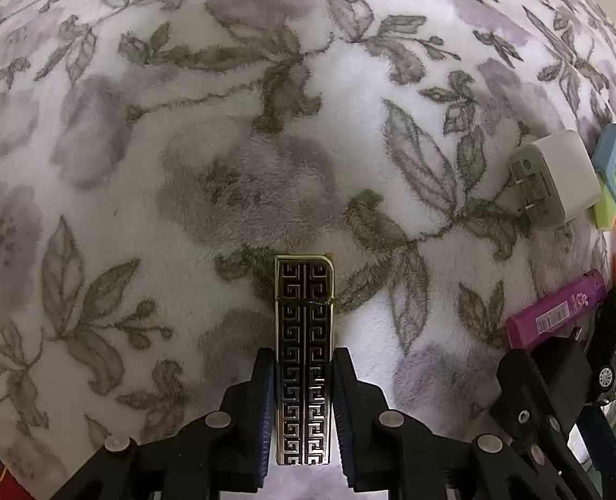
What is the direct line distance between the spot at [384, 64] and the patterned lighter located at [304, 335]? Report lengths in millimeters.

130 mm

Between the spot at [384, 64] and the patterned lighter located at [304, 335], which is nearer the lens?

The patterned lighter located at [304, 335]

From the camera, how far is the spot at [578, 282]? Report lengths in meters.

0.133 m

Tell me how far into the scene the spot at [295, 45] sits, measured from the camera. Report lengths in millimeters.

135 mm

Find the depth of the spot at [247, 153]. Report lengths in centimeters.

12.9 cm

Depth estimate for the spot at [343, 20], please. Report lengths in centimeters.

13.9 cm

